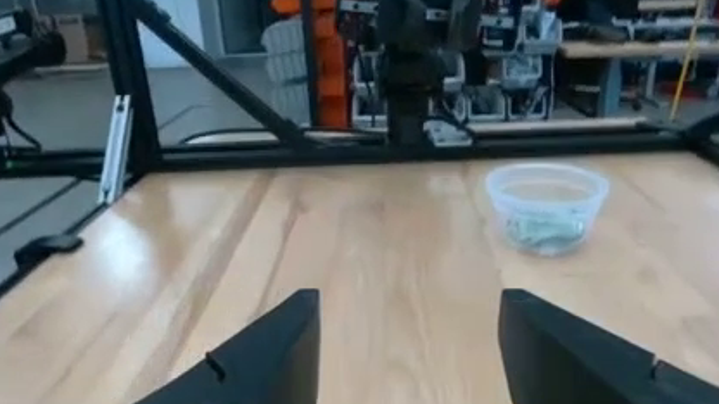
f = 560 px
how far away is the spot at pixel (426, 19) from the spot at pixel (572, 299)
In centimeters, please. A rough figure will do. Approximately 29 cm.
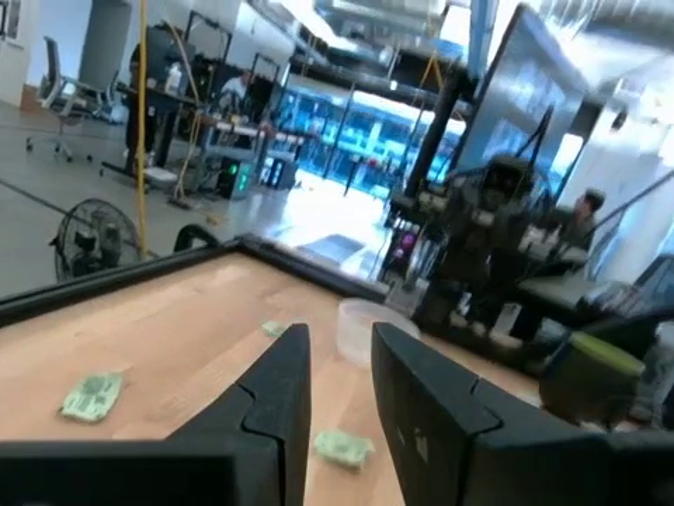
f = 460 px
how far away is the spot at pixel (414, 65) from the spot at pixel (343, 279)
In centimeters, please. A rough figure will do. Approximately 476 cm.
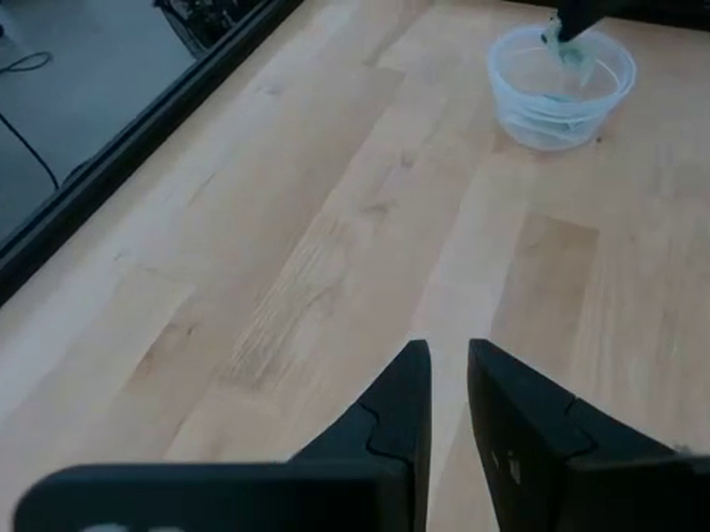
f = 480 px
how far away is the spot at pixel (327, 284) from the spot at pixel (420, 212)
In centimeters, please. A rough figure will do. Approximately 9 cm.
